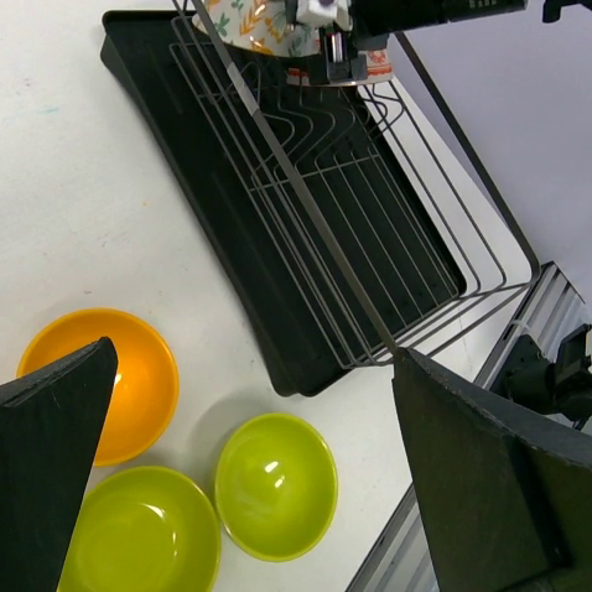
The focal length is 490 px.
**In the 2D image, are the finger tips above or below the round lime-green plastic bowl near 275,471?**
above

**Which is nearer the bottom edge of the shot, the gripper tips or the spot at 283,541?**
the spot at 283,541

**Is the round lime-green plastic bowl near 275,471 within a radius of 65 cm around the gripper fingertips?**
yes

